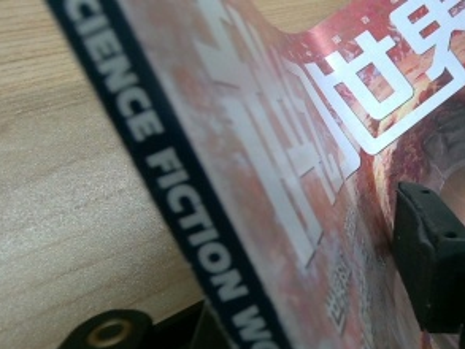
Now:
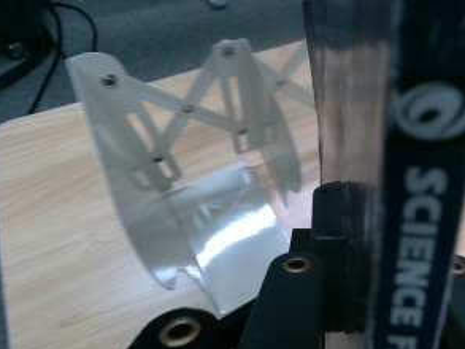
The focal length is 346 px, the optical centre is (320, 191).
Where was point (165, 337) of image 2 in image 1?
on the gripper
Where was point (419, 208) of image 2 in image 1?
on the gripper
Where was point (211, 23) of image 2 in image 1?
out of view
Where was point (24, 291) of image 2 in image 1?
out of view
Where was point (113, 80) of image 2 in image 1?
out of view
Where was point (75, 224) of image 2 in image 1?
out of view
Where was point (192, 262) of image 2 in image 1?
out of view
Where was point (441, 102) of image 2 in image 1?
moved
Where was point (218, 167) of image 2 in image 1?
out of view
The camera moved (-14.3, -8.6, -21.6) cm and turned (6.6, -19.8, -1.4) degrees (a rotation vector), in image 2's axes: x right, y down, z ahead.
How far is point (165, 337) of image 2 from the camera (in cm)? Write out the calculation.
Match in image 1: it moves with the camera, so can't triangulate
Depth by eye ≈ 5.8 cm
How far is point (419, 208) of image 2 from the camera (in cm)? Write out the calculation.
Match in image 1: it moves with the camera, so can't triangulate
Depth by eye ≈ 4.0 cm
